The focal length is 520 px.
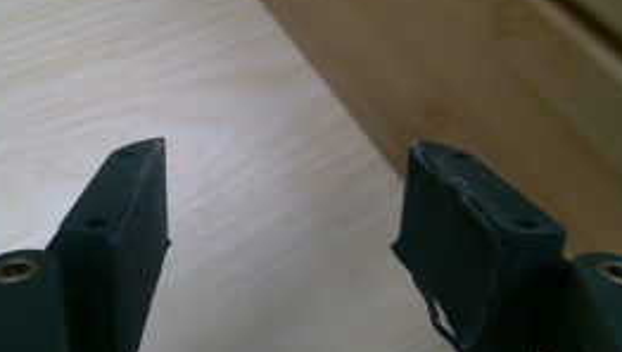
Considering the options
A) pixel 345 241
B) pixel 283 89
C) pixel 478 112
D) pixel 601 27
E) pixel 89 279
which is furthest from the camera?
pixel 283 89

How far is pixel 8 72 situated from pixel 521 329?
167 millimetres

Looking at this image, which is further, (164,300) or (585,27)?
(164,300)

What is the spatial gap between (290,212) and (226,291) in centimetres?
3.0

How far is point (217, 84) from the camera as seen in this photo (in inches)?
6.83

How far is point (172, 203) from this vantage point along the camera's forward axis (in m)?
0.15

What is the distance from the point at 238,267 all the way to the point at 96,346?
0.239ft

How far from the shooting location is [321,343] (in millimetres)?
137

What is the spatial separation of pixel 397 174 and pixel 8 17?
0.15m

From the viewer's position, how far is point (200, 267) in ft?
0.46

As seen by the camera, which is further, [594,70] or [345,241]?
[345,241]

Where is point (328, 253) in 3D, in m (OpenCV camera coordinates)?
(0.004, 0.022, 0.150)

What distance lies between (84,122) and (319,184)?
0.254 feet

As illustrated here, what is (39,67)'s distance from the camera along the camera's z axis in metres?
0.17

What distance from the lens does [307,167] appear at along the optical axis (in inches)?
6.41

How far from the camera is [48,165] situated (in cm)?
14.8

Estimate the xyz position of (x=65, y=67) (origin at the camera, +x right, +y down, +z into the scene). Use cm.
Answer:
(-8.5, -3.7, 16.7)

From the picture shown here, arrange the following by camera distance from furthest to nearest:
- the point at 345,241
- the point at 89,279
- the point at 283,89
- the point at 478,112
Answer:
1. the point at 283,89
2. the point at 345,241
3. the point at 478,112
4. the point at 89,279

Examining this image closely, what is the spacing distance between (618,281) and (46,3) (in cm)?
19.2

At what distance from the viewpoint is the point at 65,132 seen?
0.15 metres

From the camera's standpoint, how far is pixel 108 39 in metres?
0.18

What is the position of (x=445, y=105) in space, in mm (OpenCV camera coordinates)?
(33, -18, 135)
